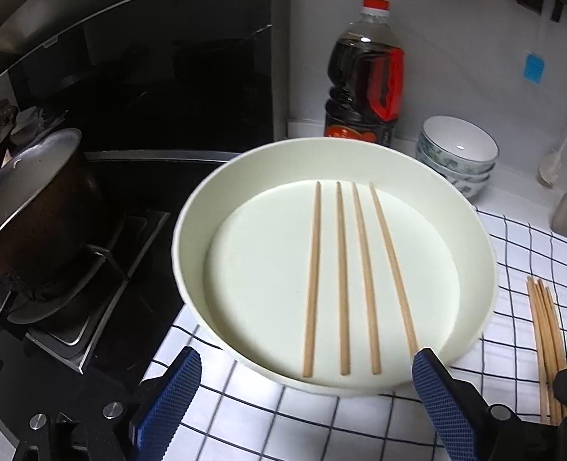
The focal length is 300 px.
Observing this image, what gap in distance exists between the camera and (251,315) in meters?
0.247

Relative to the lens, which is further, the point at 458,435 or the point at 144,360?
the point at 144,360

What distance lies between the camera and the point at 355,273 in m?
0.275

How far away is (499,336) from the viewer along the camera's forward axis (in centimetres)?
23.9

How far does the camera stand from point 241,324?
0.792 ft

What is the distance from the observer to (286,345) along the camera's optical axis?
0.227 metres

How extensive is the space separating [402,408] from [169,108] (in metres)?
0.503

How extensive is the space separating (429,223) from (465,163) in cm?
9.4

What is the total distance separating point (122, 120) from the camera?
46.1 centimetres

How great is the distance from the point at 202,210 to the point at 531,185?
538 millimetres

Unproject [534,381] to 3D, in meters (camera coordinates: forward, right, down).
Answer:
(0.196, 0.266, 0.151)

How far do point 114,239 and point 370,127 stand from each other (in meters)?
0.327

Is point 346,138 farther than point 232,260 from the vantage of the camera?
Yes

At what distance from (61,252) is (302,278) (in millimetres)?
251

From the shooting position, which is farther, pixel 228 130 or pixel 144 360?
pixel 228 130

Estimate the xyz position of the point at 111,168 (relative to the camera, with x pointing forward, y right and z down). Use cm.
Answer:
(49.5, -33.1, -13.0)

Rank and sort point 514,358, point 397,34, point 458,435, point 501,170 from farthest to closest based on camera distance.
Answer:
point 501,170
point 397,34
point 514,358
point 458,435

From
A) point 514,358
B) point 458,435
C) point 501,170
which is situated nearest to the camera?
point 458,435

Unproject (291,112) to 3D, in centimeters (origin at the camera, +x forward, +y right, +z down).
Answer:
(47.6, 1.0, -20.2)

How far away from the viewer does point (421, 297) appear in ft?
0.832

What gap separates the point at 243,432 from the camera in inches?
7.58

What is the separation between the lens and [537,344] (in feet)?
0.730

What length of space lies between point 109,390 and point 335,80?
0.421 metres
